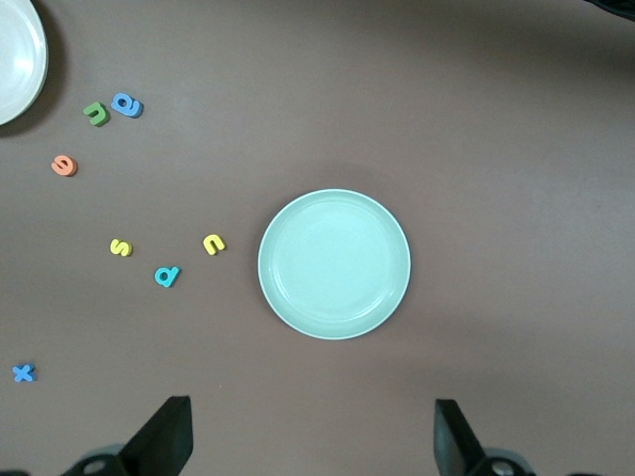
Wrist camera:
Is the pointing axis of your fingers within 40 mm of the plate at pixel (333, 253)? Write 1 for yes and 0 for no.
1

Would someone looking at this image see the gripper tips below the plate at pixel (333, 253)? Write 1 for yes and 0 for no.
1

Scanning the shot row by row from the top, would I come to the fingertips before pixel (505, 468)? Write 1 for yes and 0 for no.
1

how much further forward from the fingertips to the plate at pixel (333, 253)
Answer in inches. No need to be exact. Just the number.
16

